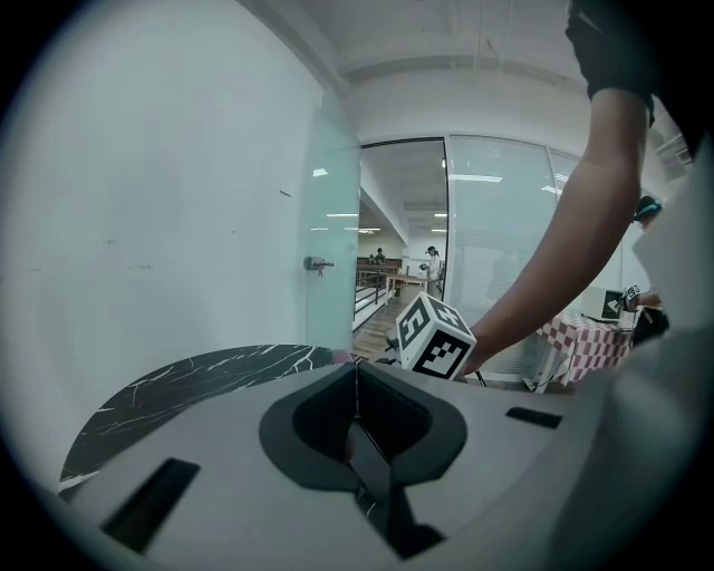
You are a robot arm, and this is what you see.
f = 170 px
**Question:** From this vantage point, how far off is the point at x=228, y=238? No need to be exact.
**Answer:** 62 centimeters

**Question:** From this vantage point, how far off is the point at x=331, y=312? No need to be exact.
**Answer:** 145 centimeters

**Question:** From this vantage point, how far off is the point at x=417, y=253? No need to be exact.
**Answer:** 305 centimeters

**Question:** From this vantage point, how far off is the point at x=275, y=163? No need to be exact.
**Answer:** 75 centimeters

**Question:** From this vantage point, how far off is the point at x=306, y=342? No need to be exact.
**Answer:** 116 centimeters

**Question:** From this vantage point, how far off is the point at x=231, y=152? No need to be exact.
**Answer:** 53 centimeters

